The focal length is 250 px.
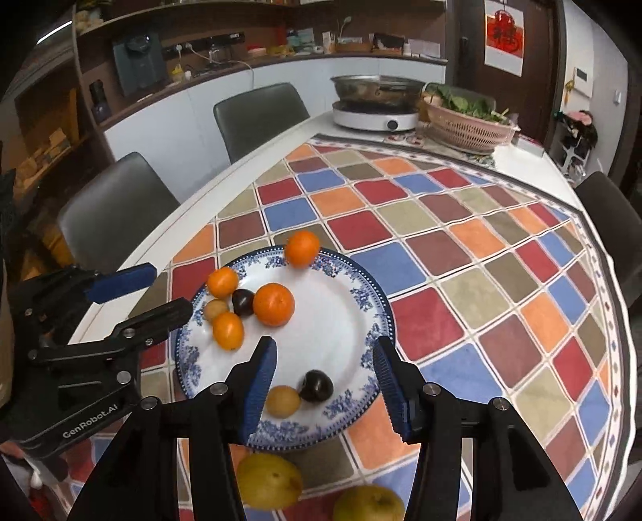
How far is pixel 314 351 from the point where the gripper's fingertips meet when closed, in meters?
0.095

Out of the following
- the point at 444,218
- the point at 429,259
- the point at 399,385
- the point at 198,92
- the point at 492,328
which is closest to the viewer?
the point at 399,385

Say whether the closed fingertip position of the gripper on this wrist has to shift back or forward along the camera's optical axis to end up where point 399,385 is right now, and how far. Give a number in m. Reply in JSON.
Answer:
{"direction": "back", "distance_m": 0.049}

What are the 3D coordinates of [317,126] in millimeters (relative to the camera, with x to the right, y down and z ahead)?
(-23, -446, 637)

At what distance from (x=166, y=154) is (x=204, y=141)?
0.195m

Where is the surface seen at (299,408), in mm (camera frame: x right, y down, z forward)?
(-21, 108, 181)

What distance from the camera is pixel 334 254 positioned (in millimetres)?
275

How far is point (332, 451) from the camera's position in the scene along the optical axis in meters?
0.162

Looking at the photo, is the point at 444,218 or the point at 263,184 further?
the point at 263,184

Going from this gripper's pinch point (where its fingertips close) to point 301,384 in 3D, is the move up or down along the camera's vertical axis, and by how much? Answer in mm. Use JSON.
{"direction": "down", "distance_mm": 57}

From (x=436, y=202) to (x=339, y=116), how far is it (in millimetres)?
402

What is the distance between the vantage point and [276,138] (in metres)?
0.596

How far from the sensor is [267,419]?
0.175 m

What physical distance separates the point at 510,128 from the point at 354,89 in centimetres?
40.2

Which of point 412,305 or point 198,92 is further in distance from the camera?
point 198,92

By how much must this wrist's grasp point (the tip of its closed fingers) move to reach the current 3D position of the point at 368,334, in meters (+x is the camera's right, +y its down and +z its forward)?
(0.038, 0.016, 0.088)

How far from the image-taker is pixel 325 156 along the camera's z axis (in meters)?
0.480

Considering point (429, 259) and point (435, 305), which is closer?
point (435, 305)

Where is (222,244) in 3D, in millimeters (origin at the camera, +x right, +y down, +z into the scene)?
(-145, -45, 328)

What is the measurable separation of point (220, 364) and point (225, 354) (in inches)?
0.42

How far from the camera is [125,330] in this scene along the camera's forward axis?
9.1cm

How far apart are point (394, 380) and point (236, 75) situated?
1.312 m

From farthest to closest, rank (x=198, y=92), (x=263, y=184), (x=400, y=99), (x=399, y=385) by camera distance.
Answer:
(x=198, y=92)
(x=400, y=99)
(x=263, y=184)
(x=399, y=385)

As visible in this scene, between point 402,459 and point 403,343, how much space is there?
107 mm

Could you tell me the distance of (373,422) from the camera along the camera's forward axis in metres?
0.175

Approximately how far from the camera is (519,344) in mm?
196

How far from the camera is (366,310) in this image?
233 millimetres
